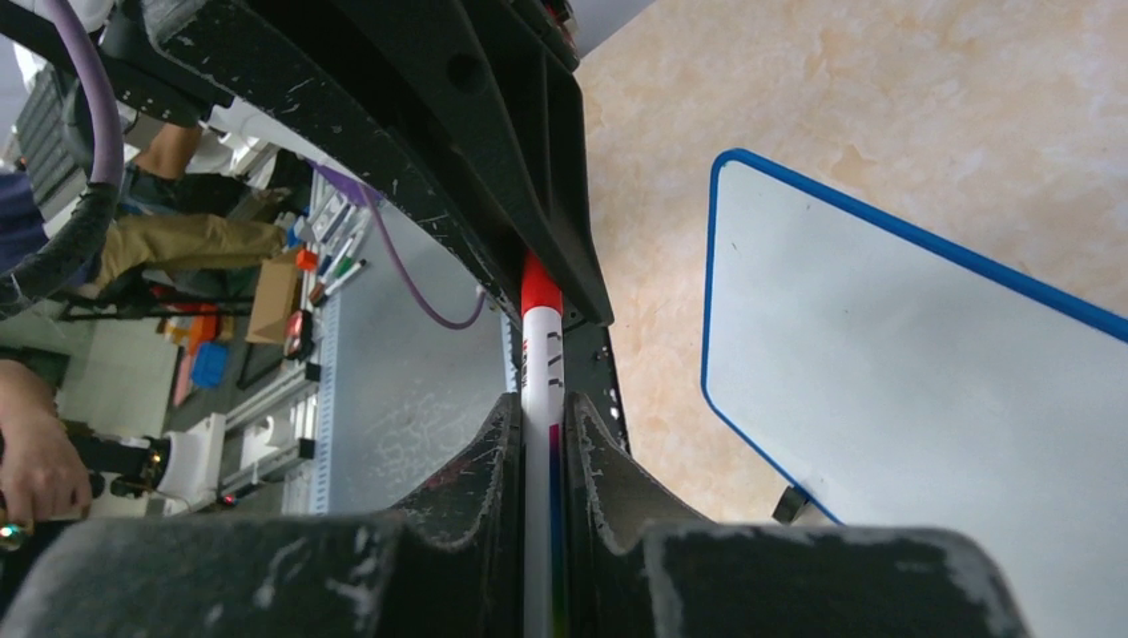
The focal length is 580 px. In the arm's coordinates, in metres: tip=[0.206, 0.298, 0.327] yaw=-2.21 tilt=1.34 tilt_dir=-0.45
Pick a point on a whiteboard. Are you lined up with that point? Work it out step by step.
Whiteboard: pixel (914, 375)
Where the gripper would land if it went straight down: (832, 500)
Offset right in the picture ≈ 0.067 m
Offset up in the picture ≈ 0.040 m
Picture right, in the arm's axes = (cos(yaw), sin(yaw)) = (cos(-2.21), sin(-2.21)) = (-0.597, -0.803)
Picture up, in the arm's axes = (-sin(yaw), cos(yaw)) = (0.803, -0.597)
Move = offset right × picture right + offset up × picture up = 0.067 × (-0.597, -0.803) + 0.040 × (0.803, -0.597) = (-0.008, -0.078) m
Goal = tip + move = (0.206, 0.298) + (-0.008, -0.078) = (0.198, 0.220) m
Distance to move = √((-0.008)² + (-0.078)²) = 0.078 m
Lined up (within 0.02 m)? 0.078 ≥ 0.02, so no
